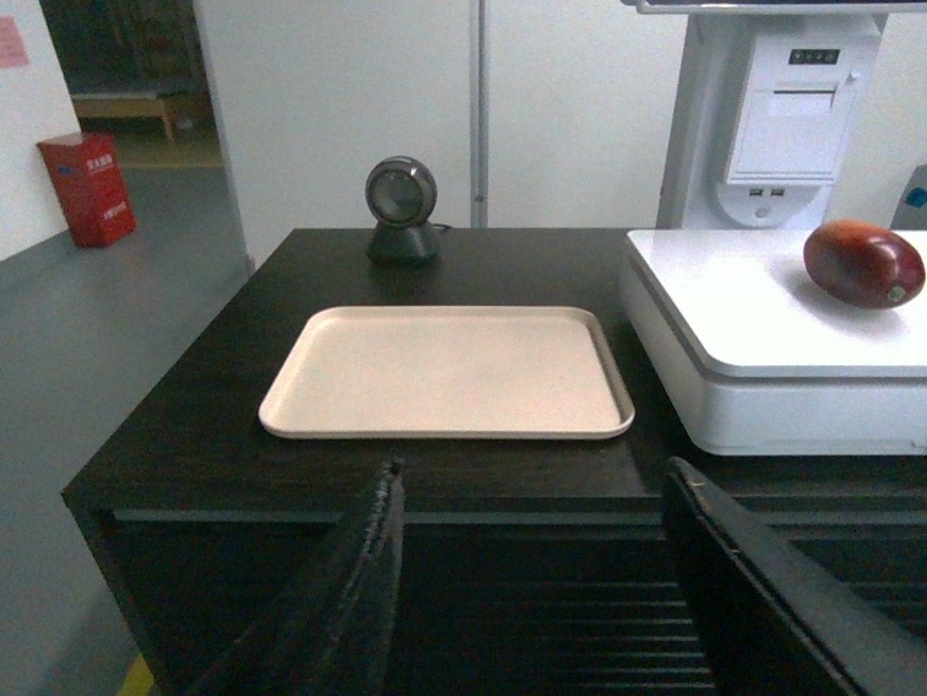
Quick sanity check: is the mango closer than 20 centimeters to the end effector tips?
Answer:
No.
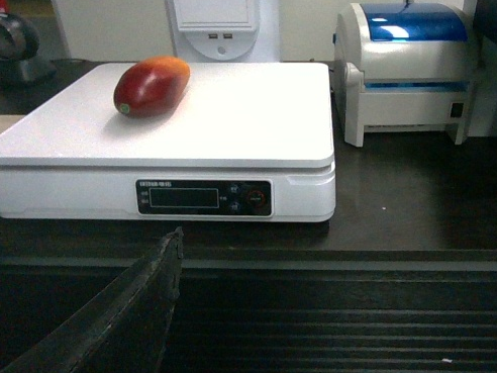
Quick sanity check: is the mango closer than 20 centimeters to the end effector tips?
Answer:
No.
